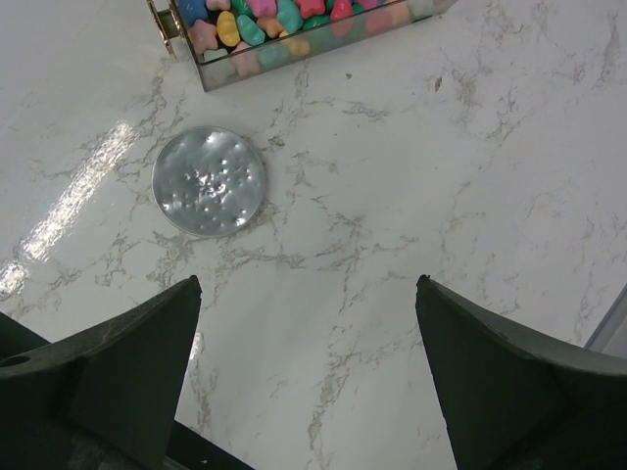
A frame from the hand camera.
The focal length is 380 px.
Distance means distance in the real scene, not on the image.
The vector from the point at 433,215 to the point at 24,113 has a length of 13 inches.
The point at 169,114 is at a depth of 12 inches.
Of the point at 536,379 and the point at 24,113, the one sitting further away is the point at 24,113.
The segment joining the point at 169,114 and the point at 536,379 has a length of 12 inches.
